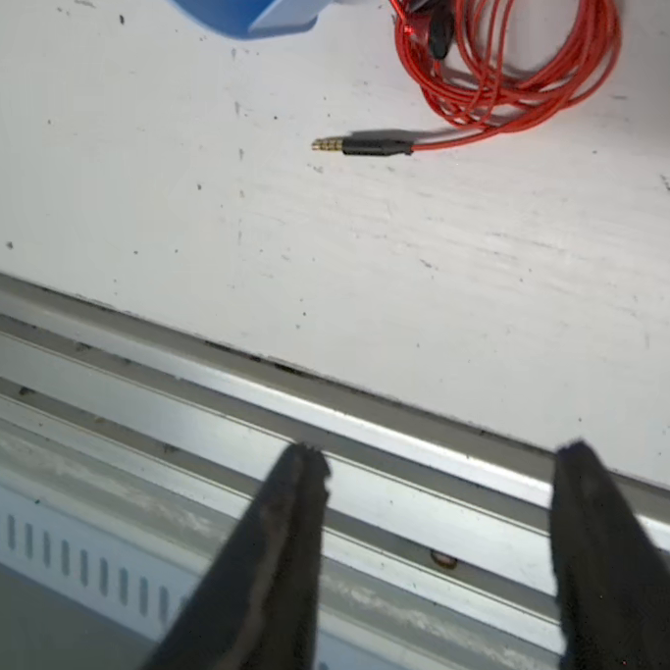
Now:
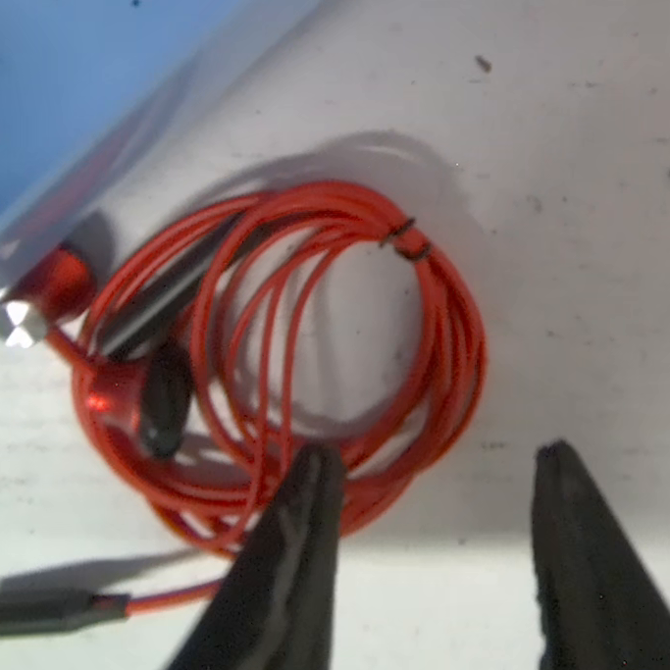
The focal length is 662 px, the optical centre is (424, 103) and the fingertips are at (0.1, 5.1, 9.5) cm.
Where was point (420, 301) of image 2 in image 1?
[580, 4]
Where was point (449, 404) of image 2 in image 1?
[592, 66]
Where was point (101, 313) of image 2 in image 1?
out of view
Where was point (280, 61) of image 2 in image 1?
out of view
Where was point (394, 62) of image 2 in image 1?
out of view
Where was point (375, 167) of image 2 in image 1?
out of view
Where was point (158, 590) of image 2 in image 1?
[427, 147]
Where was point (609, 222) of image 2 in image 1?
out of view
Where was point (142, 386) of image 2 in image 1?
[431, 23]
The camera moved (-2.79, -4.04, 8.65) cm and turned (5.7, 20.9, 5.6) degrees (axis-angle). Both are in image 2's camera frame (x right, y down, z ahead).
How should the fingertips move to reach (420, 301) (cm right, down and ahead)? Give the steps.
Same point in image 1: (580, 4)
Lens distortion: small, but non-square pixels can throw off triangulation
Estimated depth ≈ 11.5 cm
Right of the camera ≈ -0.1 cm
Down from the camera ≈ 3.2 cm
Offset = (right, down, depth) − fingertips = (-0.1, 3.2, 11.5) − (0.1, 5.1, 9.5) = (-0.2, -1.9, 2.0) cm
Would the fingertips close on that exact spot? no
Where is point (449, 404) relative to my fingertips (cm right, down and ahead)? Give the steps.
Same point in image 1: (592, 66)
Lens distortion: small, but non-square pixels can throw off triangulation
Estimated depth ≈ 11.5 cm
Right of the camera ≈ 0.4 cm
Down from the camera ≈ 4.9 cm
Offset = (right, down, depth) − fingertips = (0.4, 4.9, 11.5) − (0.1, 5.1, 9.5) = (0.3, -0.2, 2.0) cm
Would the fingertips close on that exact spot? no
